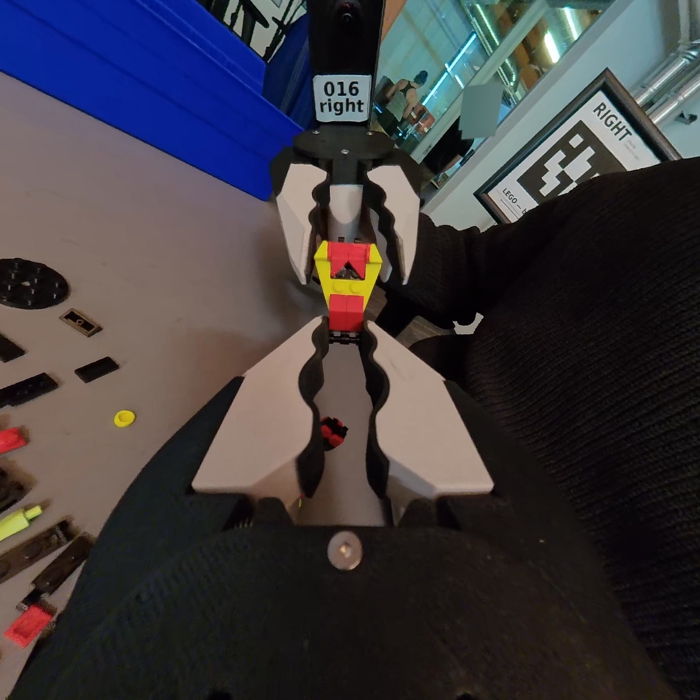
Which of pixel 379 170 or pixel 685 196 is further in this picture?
pixel 685 196

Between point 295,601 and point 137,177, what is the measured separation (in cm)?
34.0

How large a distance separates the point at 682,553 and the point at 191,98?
0.480 meters

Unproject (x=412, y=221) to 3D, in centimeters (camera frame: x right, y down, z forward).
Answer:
(3.4, -7.0, 16.0)

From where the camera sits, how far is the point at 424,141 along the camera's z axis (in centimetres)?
351.0

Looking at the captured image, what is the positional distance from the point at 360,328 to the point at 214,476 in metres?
0.092

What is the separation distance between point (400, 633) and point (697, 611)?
20.1cm

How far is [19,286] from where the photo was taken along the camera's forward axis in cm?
14.9

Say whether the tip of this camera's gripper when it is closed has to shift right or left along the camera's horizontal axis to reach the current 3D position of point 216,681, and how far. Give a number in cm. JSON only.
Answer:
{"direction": "left", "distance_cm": 1.7}

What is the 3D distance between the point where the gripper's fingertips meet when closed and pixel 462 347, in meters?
0.228

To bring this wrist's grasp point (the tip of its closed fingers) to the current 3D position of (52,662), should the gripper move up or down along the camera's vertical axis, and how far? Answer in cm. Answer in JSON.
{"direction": "down", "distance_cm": 5.9}

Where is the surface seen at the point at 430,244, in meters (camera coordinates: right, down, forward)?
(0.105, -0.138, 0.382)

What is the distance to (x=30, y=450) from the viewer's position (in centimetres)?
12.0

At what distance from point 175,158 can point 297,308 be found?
21.4 cm

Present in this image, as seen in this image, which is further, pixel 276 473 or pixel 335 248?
pixel 335 248

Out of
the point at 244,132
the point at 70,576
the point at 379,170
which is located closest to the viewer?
the point at 70,576

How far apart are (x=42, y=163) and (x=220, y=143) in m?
0.164

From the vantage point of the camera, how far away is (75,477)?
12.3 cm

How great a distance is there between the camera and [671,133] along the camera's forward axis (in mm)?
2159

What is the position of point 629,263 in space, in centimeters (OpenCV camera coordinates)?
(20.7, -6.4, 21.8)

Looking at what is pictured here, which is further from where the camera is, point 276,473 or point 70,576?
point 70,576

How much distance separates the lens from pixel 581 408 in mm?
202

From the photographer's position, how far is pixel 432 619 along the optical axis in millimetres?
43

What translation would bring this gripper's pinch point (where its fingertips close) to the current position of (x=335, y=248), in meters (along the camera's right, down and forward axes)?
(-0.007, -0.033, -0.017)

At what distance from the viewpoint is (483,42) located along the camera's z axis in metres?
3.970

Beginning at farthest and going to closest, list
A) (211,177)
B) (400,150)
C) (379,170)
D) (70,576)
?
1. (211,177)
2. (400,150)
3. (379,170)
4. (70,576)

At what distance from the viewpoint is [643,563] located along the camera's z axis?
15.6 centimetres
